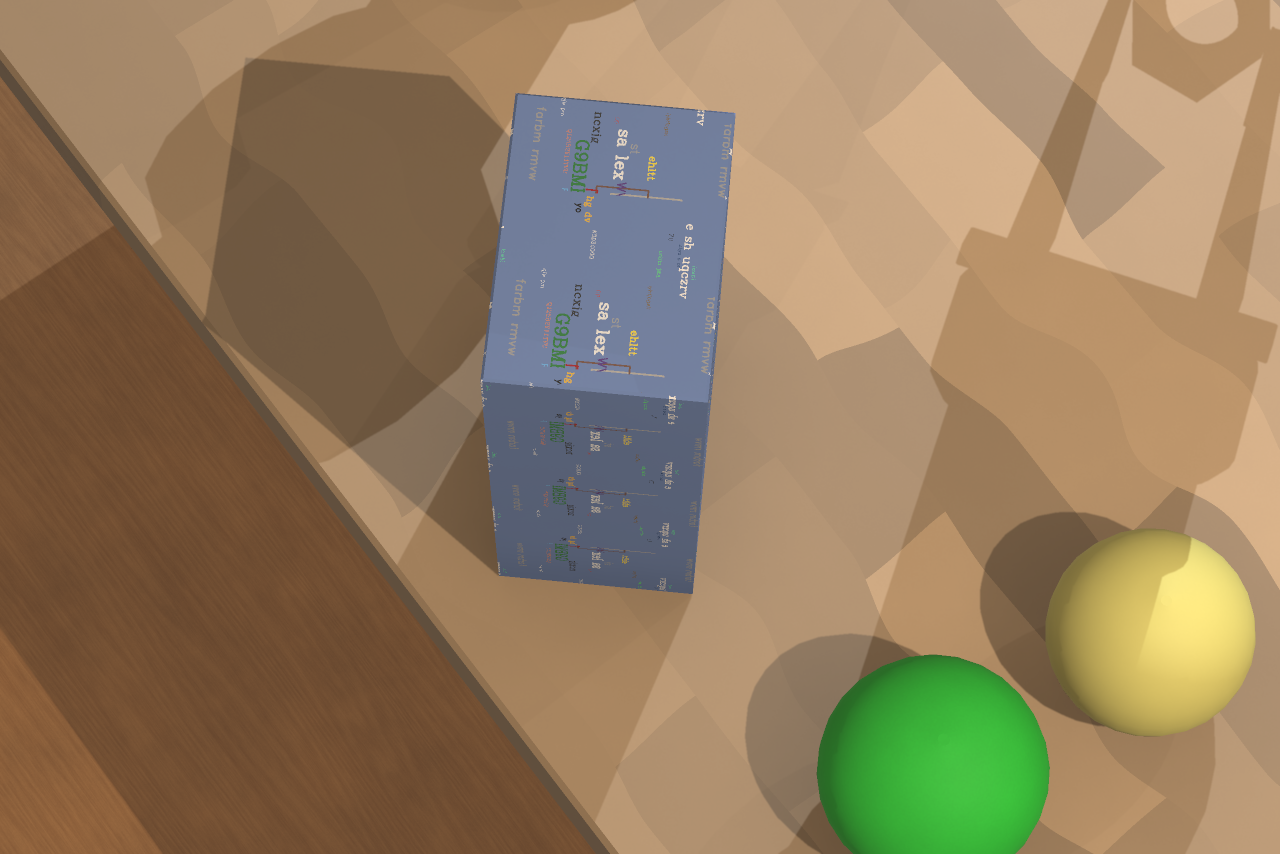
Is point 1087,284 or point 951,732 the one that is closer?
point 951,732

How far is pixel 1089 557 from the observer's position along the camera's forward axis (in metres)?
1.06

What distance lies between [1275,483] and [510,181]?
0.31 m

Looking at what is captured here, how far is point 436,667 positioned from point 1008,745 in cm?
75.5

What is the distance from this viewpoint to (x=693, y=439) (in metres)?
0.97

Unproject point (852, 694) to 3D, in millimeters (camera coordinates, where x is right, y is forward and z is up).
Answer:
(66, 1037, -84)

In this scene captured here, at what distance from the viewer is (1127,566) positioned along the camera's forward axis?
3.419ft

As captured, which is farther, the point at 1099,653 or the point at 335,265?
the point at 335,265

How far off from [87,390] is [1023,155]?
0.77m

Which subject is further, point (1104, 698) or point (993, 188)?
point (993, 188)

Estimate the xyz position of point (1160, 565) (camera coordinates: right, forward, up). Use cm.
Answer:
(16.3, 104.0, -4.3)

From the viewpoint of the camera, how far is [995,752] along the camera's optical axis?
1.01 m

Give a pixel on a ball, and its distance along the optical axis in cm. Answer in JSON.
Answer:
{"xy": [933, 761], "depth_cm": 100.9}

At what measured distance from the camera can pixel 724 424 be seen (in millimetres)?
1125

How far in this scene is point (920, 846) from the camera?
1.01 meters

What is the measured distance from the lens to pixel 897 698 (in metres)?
1.02

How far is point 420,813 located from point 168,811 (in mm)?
130

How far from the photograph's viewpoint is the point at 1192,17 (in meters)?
1.18
